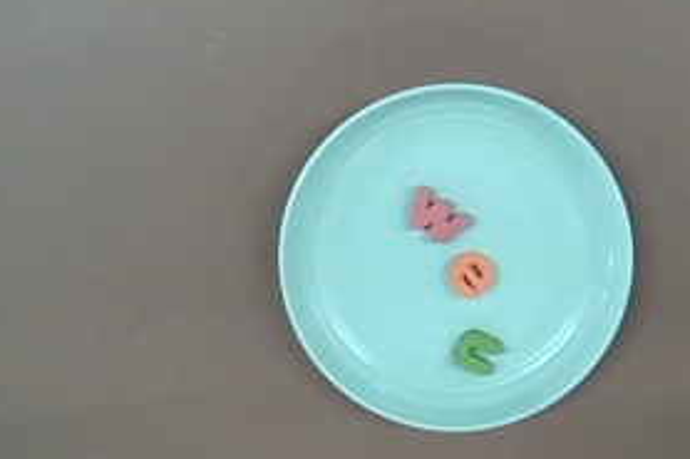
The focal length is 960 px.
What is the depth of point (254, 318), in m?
0.576
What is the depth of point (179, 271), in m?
0.571
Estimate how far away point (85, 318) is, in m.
0.579
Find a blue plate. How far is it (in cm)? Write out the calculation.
Position in the image: (378, 311)
Edge pixels: (279, 258), (631, 258)
Size in the image = 631 - 279 = 352 px
True size ≈ 19.8 cm
Depth = focal length * true size / size in the image = 960 * 19.8 / 352 = 54.0 cm
